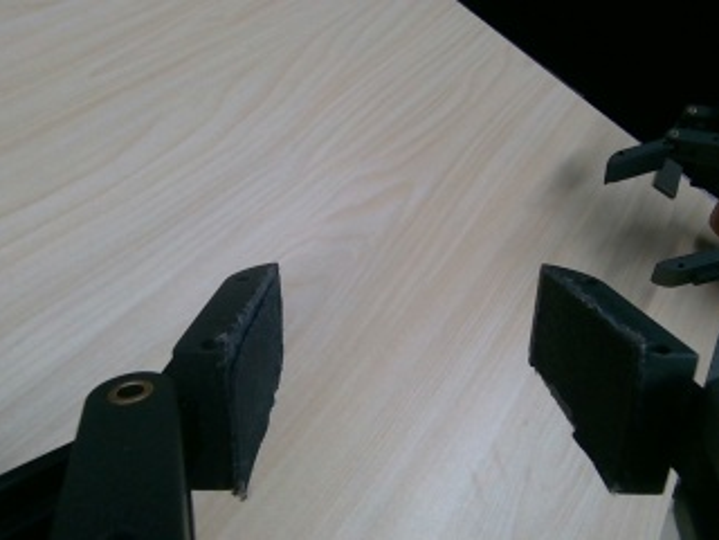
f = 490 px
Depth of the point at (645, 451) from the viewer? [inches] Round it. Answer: About 3in.
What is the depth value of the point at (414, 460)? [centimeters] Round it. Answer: About 24cm.
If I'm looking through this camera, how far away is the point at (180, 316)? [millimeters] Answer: About 245mm.
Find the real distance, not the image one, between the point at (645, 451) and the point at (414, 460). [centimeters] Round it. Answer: About 19cm.
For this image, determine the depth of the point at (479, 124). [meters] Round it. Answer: About 0.38m.
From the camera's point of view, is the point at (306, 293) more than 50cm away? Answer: No.
